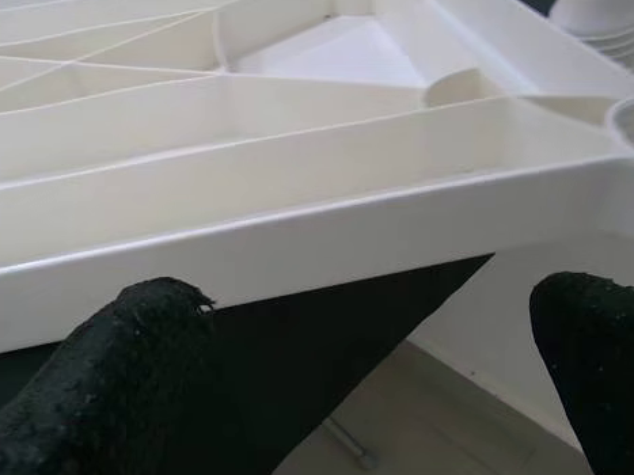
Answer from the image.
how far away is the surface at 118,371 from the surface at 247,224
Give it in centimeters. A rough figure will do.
approximately 8 centimeters

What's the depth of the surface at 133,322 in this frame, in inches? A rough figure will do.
approximately 3 inches

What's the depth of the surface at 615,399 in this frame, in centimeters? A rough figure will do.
approximately 8 centimeters

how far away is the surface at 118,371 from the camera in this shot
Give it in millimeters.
approximately 69 millimeters

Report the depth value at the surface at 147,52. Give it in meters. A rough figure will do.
approximately 0.27 meters

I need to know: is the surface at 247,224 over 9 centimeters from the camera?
yes

